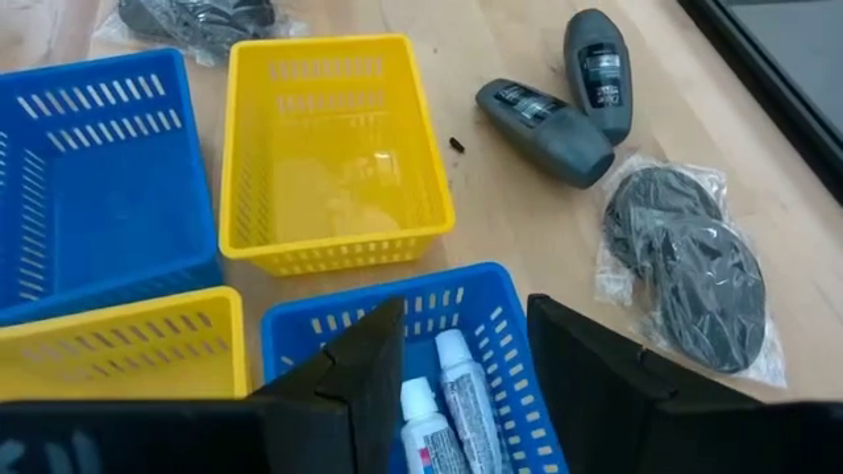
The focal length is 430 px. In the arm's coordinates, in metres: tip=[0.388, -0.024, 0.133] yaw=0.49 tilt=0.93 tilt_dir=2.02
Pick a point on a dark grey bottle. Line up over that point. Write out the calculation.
Dark grey bottle: pixel (543, 125)
Where the gripper would land: (435, 406)
Offset right in the image ≈ 0.070 m
Offset up in the image ≈ 0.170 m
Image right, in the arm's axes = (cos(yaw), sin(yaw)) = (cos(0.49), sin(0.49)) = (0.882, 0.471)
Image up, in the arm's axes = (-sin(yaw), cos(yaw)) = (-0.471, 0.882)
Move = offset right * image right + offset up * image up = 0.070 * (0.882, 0.471) + 0.170 * (-0.471, 0.882) = (-0.018, 0.183) m
Goal = tip + move = (0.388, -0.024) + (-0.018, 0.183) = (0.370, 0.159) m
Length of the move = sqrt((-0.018)^2 + 0.183^2) = 0.184 m
Already lined up (within 0.02 m)? 0.184 >= 0.02, so no
